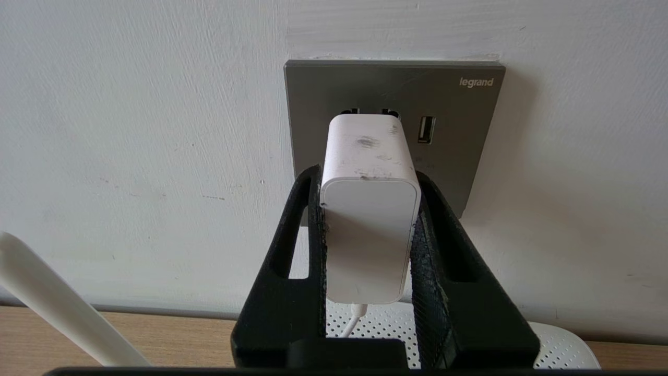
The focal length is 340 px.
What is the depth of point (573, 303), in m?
0.216
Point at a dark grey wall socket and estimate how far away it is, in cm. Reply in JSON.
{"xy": [459, 130], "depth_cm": 14.0}
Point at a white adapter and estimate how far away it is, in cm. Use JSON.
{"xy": [370, 235], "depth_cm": 11.1}
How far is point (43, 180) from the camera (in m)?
0.186
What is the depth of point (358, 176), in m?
0.099
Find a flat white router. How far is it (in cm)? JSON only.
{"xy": [563, 349], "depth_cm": 19.7}
